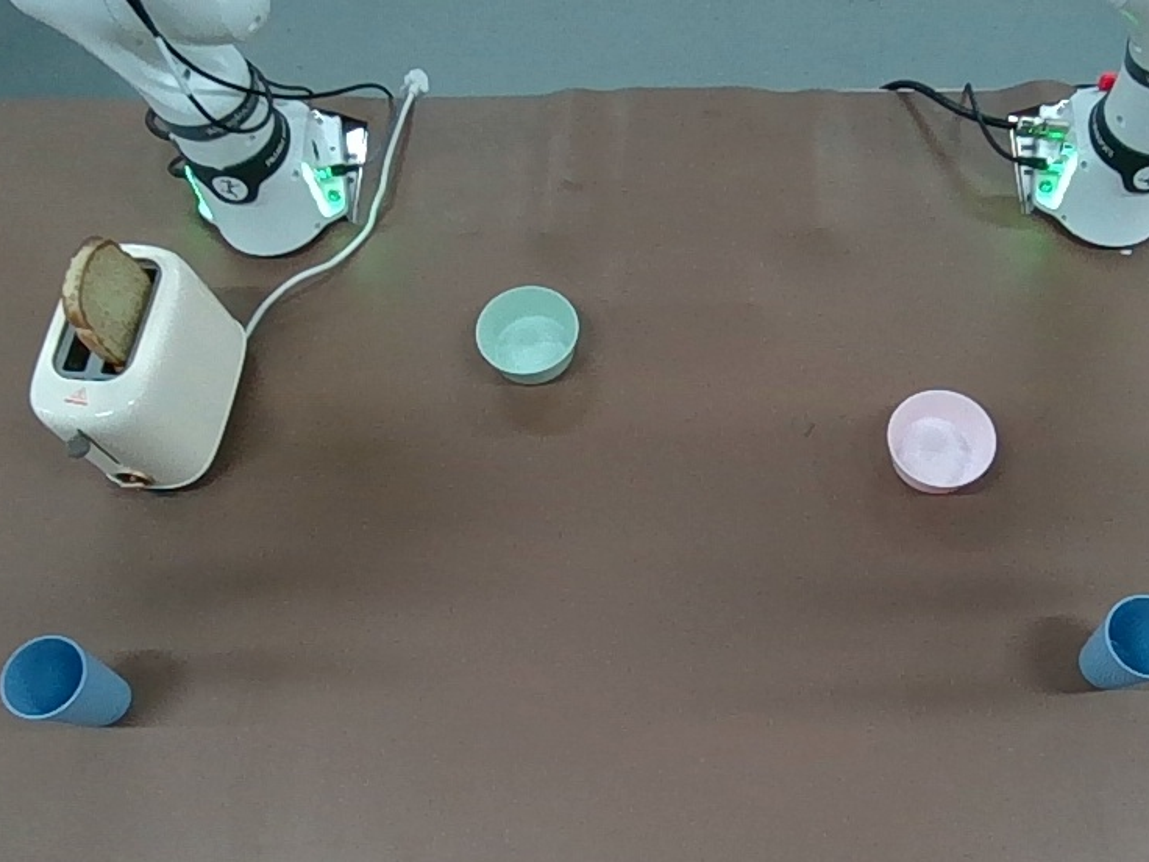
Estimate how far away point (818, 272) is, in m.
1.274
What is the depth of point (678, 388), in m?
1.221
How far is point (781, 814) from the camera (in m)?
1.044
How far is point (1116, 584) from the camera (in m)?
1.124
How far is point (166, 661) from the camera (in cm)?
112.1
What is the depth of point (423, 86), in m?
1.401
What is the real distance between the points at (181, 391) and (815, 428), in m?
0.701
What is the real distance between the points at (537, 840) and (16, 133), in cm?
117.9
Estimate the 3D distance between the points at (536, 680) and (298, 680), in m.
0.256
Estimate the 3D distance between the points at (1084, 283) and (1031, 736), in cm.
56.9
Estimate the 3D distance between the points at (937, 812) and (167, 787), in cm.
79.4
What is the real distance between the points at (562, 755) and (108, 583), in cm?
55.3
